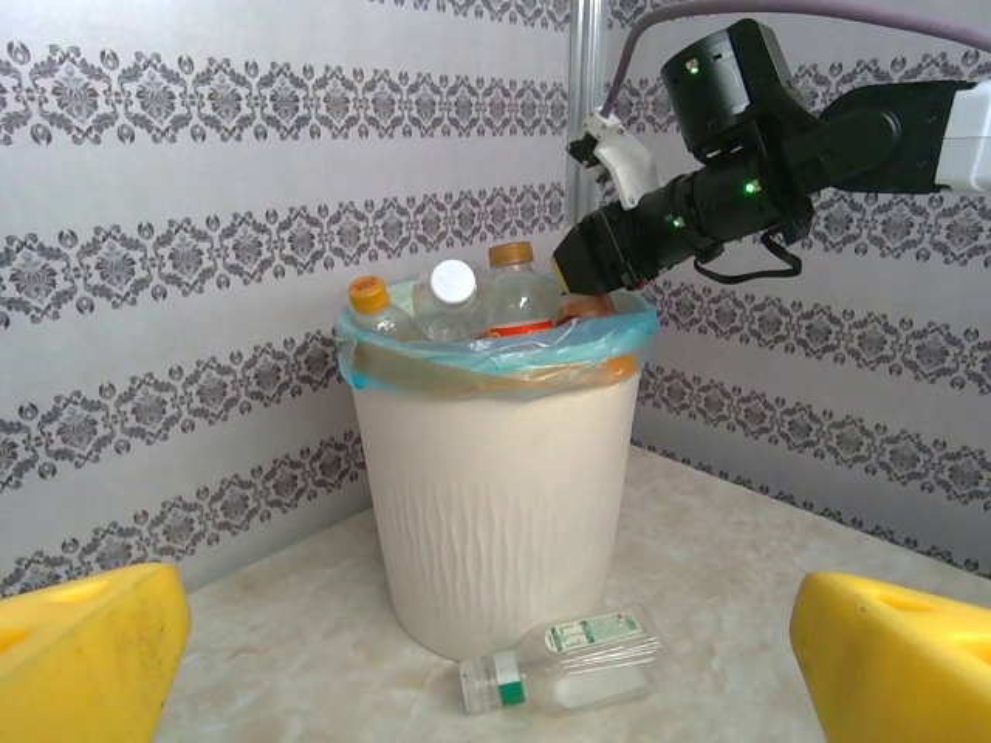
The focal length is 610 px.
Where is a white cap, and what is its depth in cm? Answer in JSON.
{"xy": [452, 282], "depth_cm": 42.8}
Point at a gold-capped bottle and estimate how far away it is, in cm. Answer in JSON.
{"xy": [511, 256], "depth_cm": 51.1}
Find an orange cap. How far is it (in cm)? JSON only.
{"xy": [367, 291], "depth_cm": 47.8}
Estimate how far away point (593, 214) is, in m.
0.470
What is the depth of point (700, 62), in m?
0.376
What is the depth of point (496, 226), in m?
0.839
